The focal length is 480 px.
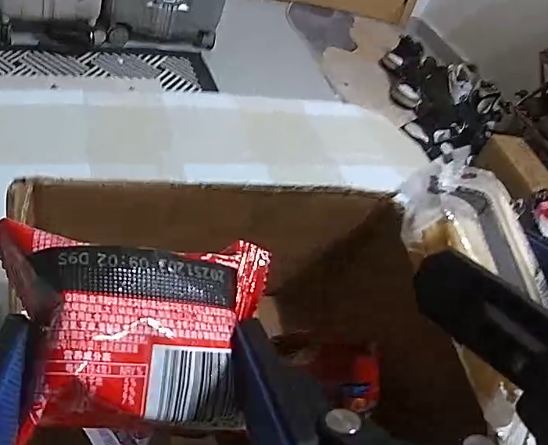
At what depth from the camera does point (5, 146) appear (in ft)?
1.035

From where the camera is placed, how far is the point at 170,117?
16.26 inches

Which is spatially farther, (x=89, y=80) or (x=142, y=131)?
(x=89, y=80)

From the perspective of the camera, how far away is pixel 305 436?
0.068 meters

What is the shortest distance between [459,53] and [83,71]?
181.5 centimetres

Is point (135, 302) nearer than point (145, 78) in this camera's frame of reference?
Yes

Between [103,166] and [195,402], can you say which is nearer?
[195,402]

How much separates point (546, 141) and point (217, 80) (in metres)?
1.172

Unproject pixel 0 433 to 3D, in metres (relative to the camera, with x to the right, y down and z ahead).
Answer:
(-0.043, 0.036, 0.065)

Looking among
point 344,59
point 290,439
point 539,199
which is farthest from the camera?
point 344,59

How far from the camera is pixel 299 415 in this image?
0.073 m

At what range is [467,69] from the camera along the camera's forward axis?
189.1 centimetres

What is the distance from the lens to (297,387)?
8.0cm

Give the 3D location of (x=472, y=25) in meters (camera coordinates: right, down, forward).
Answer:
(1.039, -0.924, 2.101)

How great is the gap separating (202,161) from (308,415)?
0.339 m

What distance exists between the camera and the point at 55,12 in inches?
51.09

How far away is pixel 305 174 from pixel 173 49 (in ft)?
4.081

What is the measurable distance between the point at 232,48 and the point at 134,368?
167.7 centimetres

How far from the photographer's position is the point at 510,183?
139.4 centimetres

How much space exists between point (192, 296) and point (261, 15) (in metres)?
2.004

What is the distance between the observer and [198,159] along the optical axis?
39.5 cm

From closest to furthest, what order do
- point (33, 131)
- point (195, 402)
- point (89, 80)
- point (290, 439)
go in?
point (290, 439)
point (195, 402)
point (33, 131)
point (89, 80)

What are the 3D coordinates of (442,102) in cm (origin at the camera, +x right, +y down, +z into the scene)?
(66.5, -44.0, 173.2)
